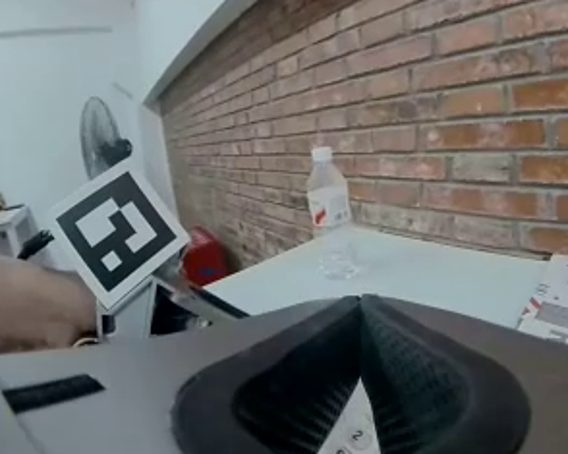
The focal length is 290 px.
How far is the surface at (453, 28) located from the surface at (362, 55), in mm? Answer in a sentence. The distance of the surface at (453, 28) from the surface at (362, 55) is about 222 mm.
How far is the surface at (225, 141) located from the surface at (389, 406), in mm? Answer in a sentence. The distance of the surface at (225, 141) from the surface at (389, 406) is about 1342 mm.
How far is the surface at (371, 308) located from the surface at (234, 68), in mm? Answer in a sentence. The distance of the surface at (371, 308) from the surface at (234, 68) is about 1180 mm.
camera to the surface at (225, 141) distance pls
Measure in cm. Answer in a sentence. The z-distance from the camera to the surface at (225, 141) is 132.2 cm.
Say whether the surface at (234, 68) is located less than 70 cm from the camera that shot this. Nope.
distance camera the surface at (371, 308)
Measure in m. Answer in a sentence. From the viewpoint of this photo, the surface at (371, 308) is 0.103 m away.
